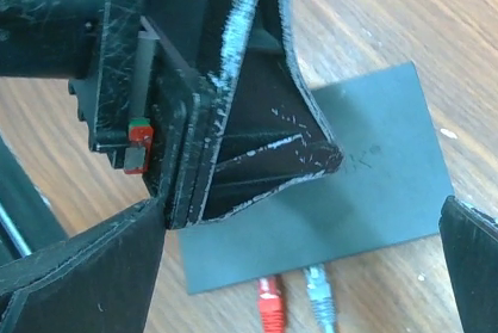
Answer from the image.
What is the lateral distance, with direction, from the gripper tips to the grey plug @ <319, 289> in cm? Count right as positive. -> 0.8
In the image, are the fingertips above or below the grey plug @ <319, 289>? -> above
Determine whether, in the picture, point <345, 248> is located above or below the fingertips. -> below
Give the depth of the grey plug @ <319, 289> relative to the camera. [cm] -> 26.3
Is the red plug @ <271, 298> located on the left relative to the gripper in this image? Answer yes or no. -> yes
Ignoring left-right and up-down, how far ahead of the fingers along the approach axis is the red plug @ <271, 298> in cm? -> 2.5
